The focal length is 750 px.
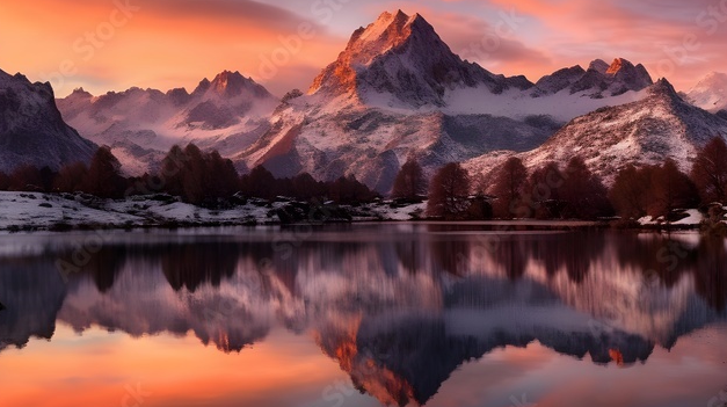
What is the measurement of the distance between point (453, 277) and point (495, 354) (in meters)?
27.9

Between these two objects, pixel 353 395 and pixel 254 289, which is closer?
pixel 353 395

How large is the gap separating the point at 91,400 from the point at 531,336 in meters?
18.7

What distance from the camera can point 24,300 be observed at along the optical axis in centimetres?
4768

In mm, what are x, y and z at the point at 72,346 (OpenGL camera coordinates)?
(-12850, -6316, -33622)

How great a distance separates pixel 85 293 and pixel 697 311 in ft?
125

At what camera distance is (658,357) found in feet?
94.5

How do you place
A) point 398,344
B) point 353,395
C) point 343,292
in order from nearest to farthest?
point 353,395
point 398,344
point 343,292

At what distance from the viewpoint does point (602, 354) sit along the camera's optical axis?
29.5 meters

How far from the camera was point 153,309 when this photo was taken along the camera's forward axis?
145 feet

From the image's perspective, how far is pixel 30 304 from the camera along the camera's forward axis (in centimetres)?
4626

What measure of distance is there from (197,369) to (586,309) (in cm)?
2235

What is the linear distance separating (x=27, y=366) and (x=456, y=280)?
33.4 meters

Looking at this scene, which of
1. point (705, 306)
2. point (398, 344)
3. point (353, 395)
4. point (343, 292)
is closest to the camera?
point (353, 395)

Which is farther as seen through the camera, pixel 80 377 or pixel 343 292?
pixel 343 292

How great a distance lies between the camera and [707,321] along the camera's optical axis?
120ft

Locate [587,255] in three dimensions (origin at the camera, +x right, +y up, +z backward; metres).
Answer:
(22.51, -5.27, -75.46)

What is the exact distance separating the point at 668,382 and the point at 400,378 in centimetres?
890

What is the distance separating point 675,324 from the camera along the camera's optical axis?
36.0m

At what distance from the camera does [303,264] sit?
69.0 metres

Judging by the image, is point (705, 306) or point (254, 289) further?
point (254, 289)

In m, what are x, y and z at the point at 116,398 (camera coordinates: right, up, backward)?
(-7.96, -6.29, -24.52)

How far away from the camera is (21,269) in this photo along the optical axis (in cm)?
6646
